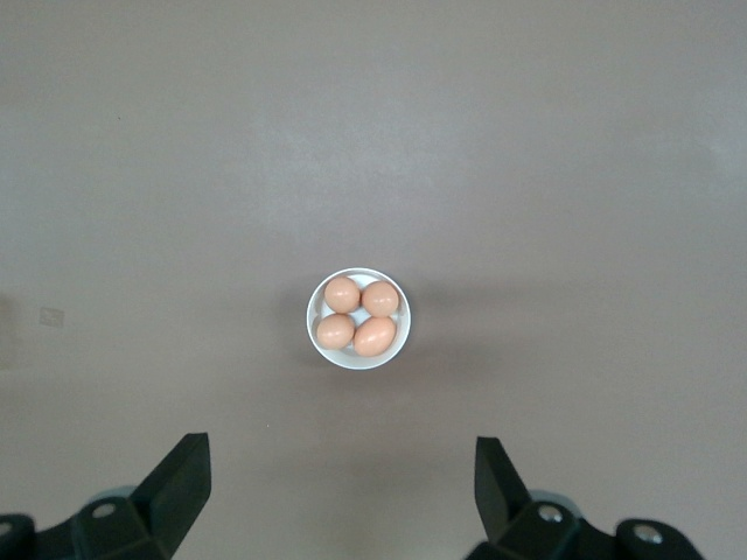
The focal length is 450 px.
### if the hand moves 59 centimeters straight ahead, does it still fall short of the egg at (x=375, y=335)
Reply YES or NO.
NO

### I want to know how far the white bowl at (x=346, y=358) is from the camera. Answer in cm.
53.5

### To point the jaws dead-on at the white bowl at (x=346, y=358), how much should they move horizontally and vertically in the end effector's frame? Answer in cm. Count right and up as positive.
(-2.2, -7.4)

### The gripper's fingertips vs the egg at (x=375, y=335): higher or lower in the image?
lower

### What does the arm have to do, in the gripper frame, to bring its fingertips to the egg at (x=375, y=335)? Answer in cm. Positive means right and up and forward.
(1.3, -4.2, 34.9)

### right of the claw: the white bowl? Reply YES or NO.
NO

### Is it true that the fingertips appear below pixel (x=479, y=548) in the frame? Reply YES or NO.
NO

